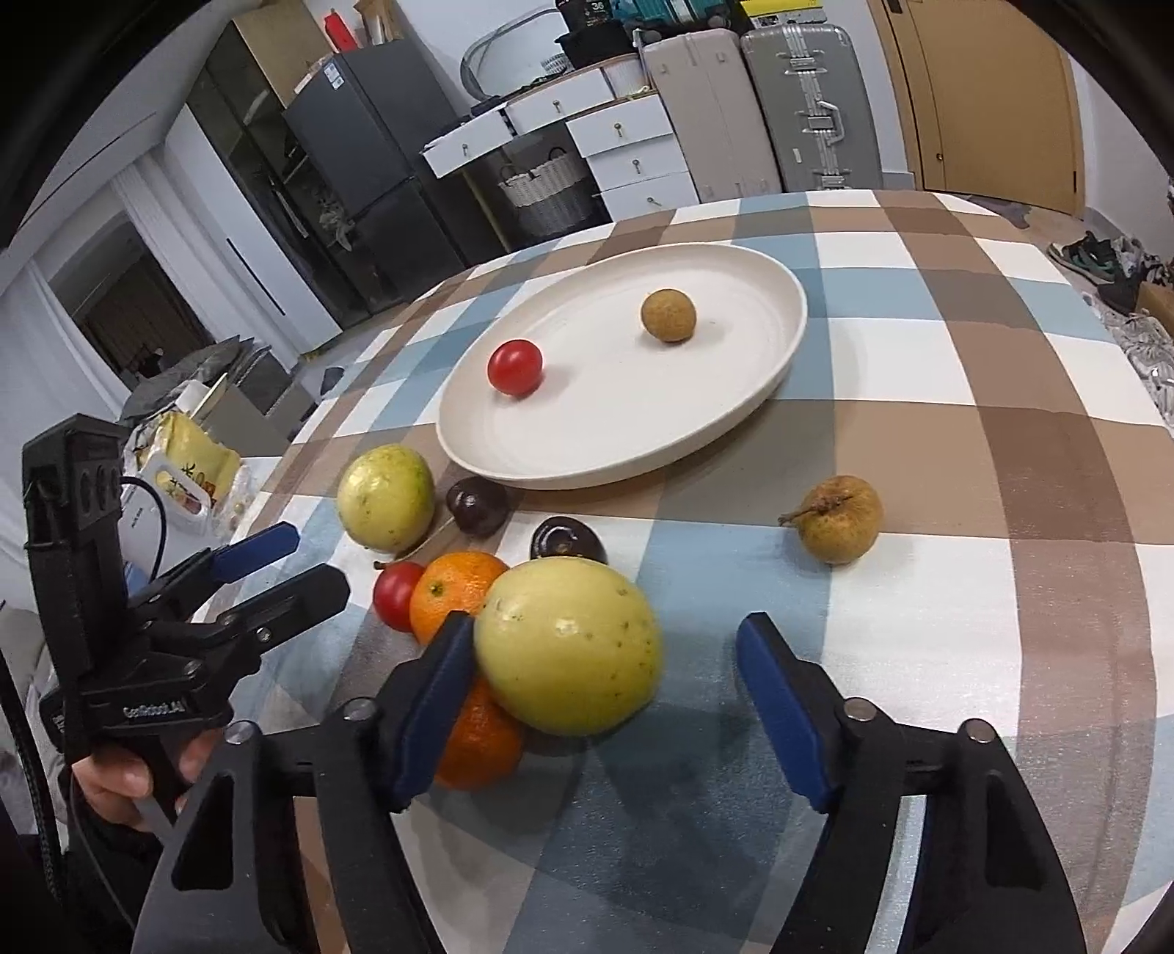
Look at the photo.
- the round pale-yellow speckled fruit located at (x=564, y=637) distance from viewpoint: 0.10 metres
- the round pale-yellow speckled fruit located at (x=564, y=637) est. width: 0.05 metres
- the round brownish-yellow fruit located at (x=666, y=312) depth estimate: 0.21 metres
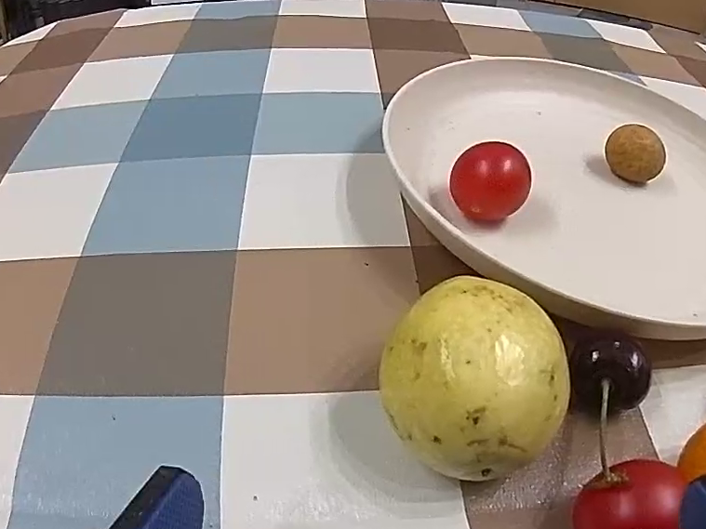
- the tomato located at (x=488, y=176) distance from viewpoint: 0.21 metres
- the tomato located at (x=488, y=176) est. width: 0.03 metres
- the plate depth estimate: 0.24 metres
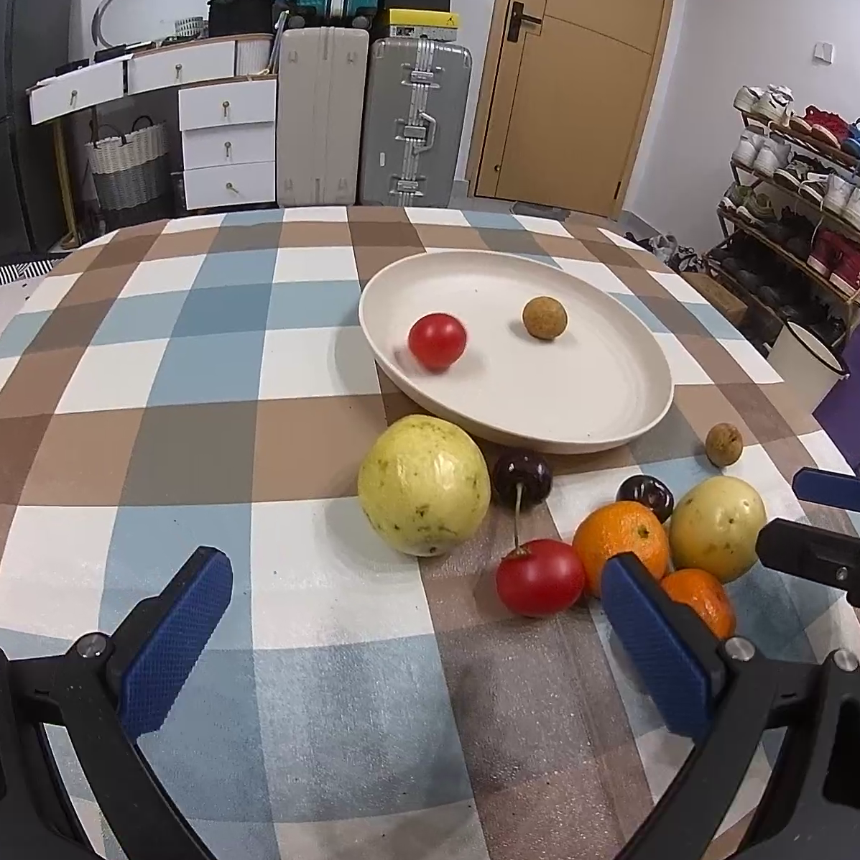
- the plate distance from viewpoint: 0.26 metres
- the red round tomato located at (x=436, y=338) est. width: 0.03 metres
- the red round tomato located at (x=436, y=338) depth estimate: 0.23 metres
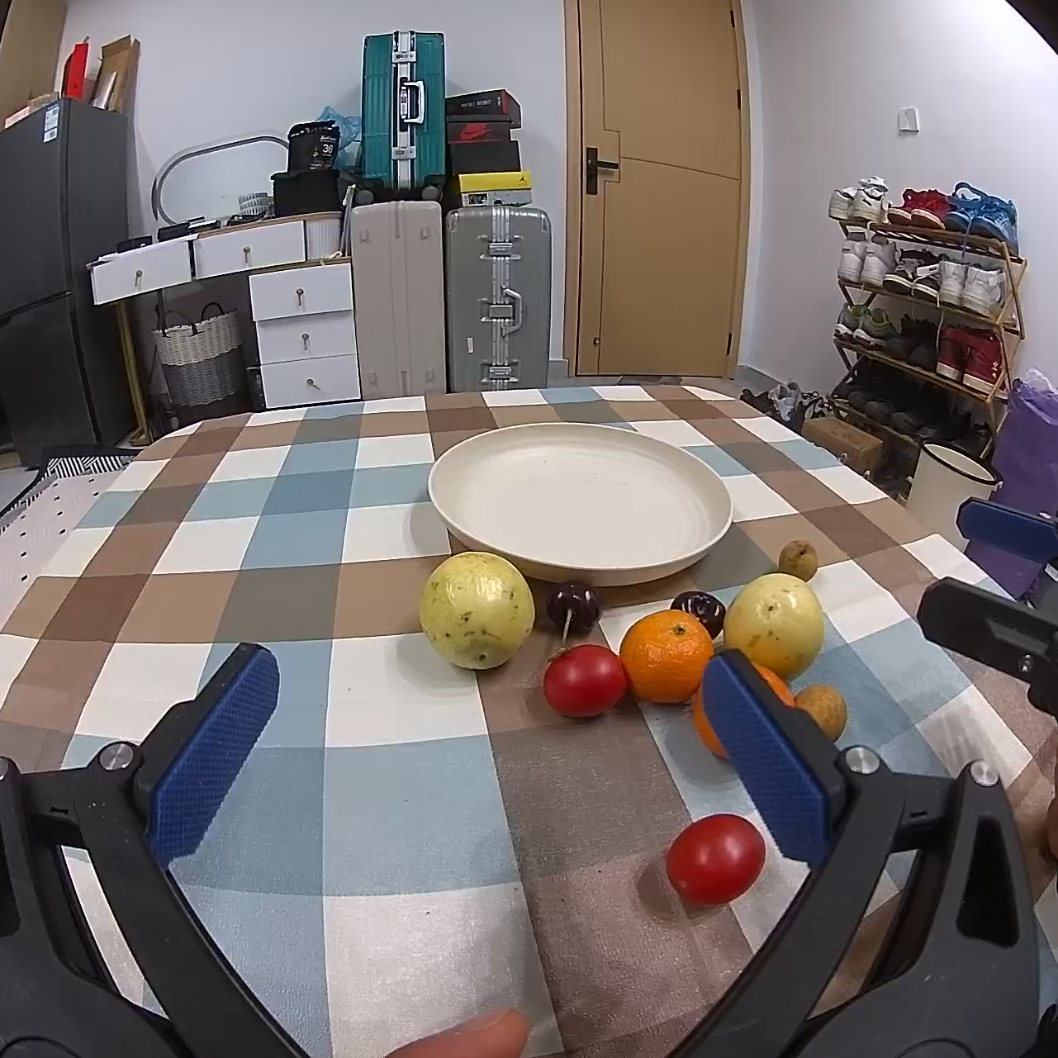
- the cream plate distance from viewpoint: 0.34 metres
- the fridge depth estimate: 1.37 metres
